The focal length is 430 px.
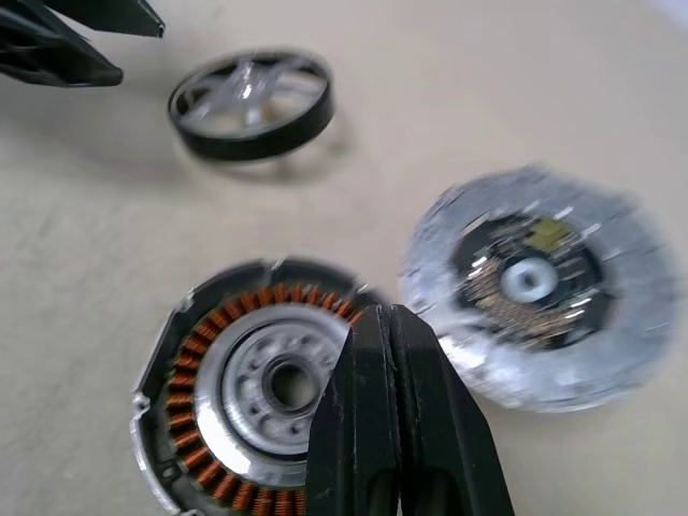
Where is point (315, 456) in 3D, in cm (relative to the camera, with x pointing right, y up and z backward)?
(-0.4, -3.0, -6.3)

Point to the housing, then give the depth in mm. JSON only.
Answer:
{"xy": [259, 387], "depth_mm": 128}

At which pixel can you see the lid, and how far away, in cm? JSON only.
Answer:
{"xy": [533, 302], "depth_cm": 14.3}

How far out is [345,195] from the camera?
0.210 meters

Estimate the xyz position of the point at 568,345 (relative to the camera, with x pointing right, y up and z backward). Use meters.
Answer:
(0.071, -0.028, -0.131)

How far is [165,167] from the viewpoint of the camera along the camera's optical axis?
0.201m

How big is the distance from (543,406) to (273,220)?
0.425ft

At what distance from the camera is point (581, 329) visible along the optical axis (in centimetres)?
13.4

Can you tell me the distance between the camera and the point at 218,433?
12.1 cm

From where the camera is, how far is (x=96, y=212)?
180 millimetres

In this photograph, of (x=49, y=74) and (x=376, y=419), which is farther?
(x=49, y=74)

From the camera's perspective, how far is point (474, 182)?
16.4cm

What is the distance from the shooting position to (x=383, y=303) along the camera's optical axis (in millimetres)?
150

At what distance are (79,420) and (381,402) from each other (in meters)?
0.114

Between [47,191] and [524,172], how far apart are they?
0.199 metres

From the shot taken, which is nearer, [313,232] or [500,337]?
[500,337]

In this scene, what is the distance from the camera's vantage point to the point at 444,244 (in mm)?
156

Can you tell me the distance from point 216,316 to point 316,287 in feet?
0.115

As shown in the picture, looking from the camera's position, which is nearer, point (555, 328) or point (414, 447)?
point (414, 447)
